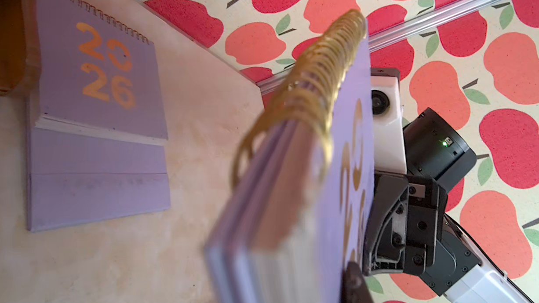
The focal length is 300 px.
- the lilac cover @ (94, 178) observed depth: 276 mm
- the lilac cover @ (94, 178) measured width: 74 mm
- longest side of the lilac cover @ (94, 178): 143 mm
